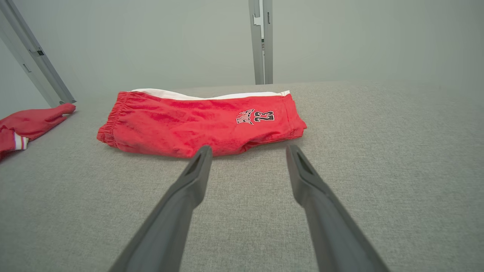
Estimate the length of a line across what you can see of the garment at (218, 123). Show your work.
Real size ≈ 30.2 cm
Edge pixels: (107, 122), (305, 125)
Apparent size = √((305 − 107)² + (125 − 122)²) = 198 px
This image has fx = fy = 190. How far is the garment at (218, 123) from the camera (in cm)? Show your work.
Distance from the camera = focal length × real size ÷ apparent size = 190 × 30.2 ÷ 198 = 29.0 cm
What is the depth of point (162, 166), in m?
0.27
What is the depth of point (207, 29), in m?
0.70
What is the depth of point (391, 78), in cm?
70.7
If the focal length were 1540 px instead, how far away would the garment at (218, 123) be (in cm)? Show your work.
Distance from the camera = focal length × real size ÷ apparent size = 1540 × 30.2 ÷ 198 = 234.9 cm
